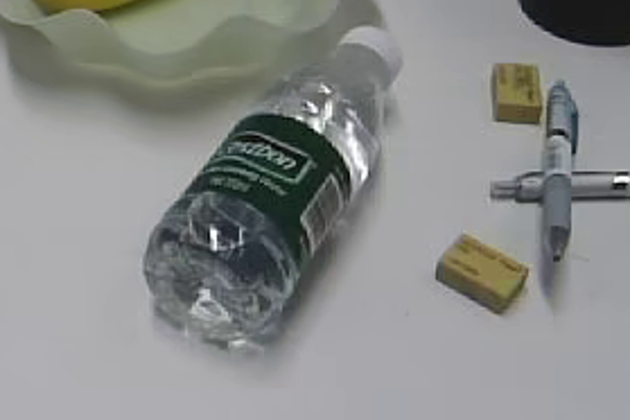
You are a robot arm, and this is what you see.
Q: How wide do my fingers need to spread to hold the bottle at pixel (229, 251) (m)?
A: Around 0.056 m across.
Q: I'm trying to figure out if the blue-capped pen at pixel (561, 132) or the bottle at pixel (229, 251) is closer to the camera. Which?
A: That would be the bottle.
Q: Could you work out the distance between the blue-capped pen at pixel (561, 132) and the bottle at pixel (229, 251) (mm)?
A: Around 189 mm, point to point.
